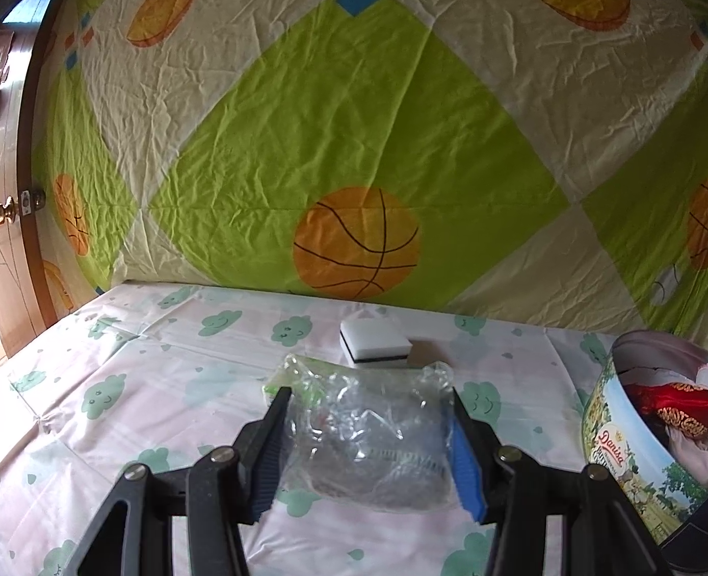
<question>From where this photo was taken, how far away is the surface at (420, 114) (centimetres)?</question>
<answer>~27.6 centimetres</answer>
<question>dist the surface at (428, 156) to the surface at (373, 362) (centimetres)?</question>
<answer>~21.0 centimetres</answer>
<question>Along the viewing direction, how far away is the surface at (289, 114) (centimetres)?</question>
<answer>~29.7 centimetres</answer>
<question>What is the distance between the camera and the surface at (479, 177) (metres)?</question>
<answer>~0.293 metres</answer>
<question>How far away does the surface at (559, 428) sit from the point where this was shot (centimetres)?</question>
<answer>~20.1 centimetres</answer>
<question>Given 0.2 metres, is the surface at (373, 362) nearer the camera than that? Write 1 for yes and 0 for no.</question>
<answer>0</answer>
